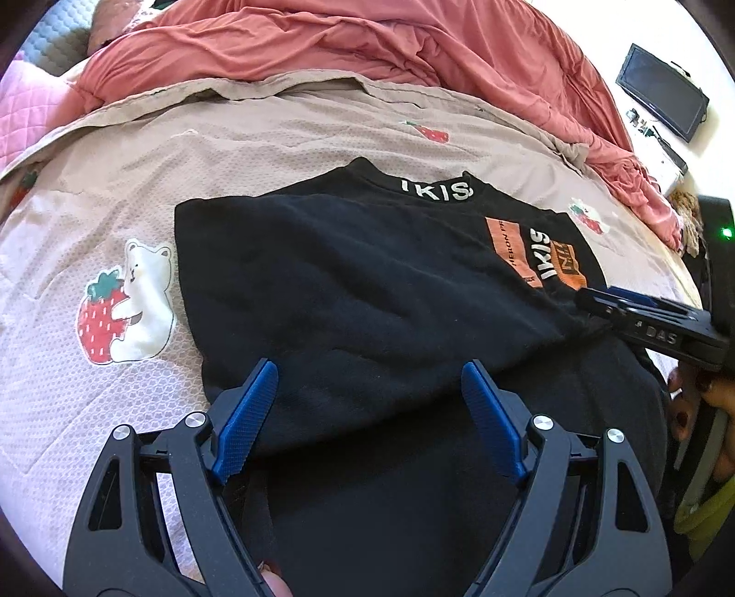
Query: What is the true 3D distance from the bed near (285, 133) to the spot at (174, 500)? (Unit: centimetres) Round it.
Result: 32 centimetres
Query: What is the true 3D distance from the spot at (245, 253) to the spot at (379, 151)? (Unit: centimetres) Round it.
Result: 19 centimetres
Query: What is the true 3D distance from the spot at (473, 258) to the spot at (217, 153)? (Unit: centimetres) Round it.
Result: 24 centimetres
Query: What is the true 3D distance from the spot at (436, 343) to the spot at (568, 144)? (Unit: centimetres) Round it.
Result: 75 centimetres
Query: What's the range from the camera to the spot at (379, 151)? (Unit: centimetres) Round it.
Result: 27 centimetres
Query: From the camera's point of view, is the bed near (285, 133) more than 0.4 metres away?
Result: nope
